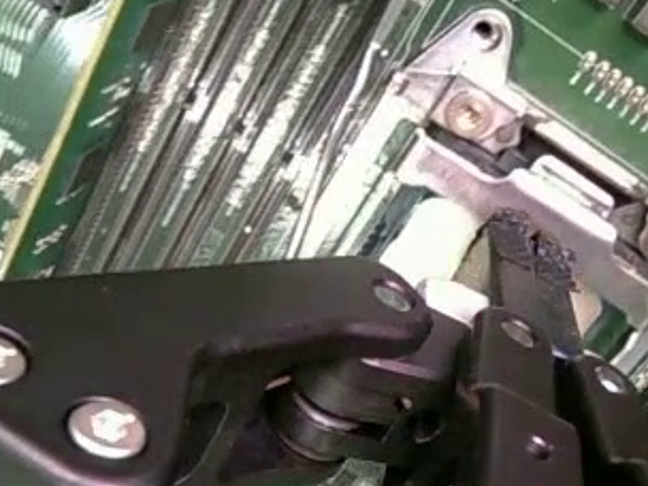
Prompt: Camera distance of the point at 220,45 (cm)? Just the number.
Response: 16.2

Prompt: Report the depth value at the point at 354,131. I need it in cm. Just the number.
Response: 16.5

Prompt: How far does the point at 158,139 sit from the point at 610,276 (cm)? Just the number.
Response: 9.1

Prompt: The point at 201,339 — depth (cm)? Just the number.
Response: 9.0

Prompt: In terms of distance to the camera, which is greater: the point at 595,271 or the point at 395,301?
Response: point at 595,271

